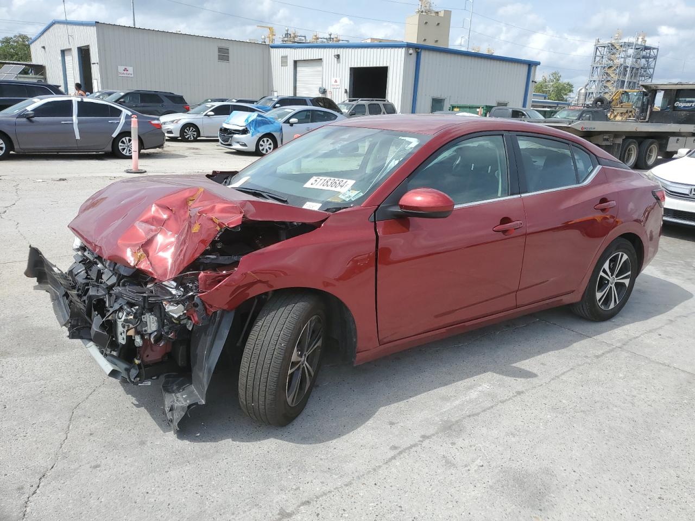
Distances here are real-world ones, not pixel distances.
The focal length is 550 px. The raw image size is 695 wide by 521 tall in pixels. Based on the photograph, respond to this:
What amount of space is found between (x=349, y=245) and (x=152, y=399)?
152cm

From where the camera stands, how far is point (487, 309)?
12.7 feet

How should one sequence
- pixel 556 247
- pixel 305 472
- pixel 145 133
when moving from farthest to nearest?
pixel 145 133 → pixel 556 247 → pixel 305 472

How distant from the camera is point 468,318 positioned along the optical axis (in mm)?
3764

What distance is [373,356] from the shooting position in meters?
3.33

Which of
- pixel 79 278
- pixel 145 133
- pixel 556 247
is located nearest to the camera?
pixel 79 278

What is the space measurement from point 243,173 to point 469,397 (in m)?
2.29

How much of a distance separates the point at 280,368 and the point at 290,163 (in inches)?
67.8

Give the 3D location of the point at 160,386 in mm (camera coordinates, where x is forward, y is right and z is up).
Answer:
(3369, -1149, -775)

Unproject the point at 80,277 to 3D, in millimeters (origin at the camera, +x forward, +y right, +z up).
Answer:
(3248, -1589, -102)

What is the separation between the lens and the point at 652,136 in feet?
55.5

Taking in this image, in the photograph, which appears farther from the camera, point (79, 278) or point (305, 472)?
point (79, 278)

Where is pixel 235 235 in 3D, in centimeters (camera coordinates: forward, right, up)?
(330, -67, 15)

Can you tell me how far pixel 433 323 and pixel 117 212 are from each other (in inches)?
81.1

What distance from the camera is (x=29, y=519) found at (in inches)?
92.2

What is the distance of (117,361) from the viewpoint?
2.85 m

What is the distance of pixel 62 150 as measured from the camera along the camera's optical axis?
44.0 ft

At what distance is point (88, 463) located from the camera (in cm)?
271

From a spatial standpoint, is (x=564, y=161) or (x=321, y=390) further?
(x=564, y=161)

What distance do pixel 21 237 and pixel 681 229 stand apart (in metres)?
10.1

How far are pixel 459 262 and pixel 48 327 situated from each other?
312 cm

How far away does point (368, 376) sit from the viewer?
372 centimetres

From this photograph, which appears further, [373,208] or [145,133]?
[145,133]
